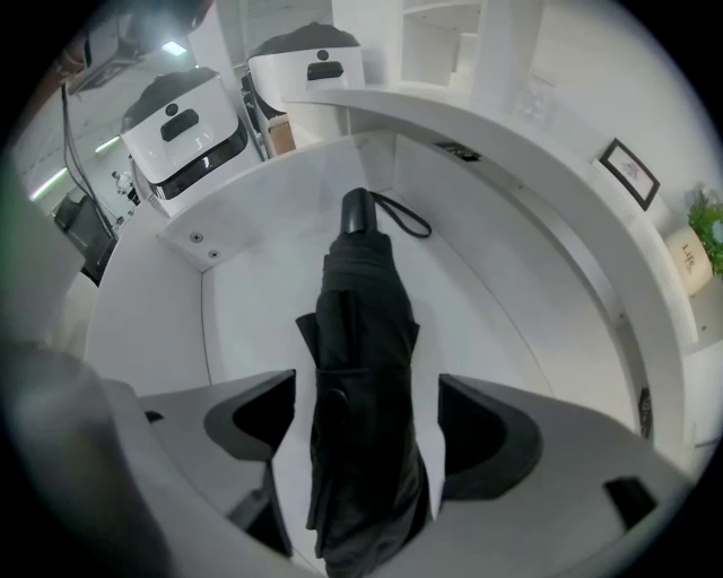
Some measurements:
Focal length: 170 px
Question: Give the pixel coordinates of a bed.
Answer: I can't spot any bed.

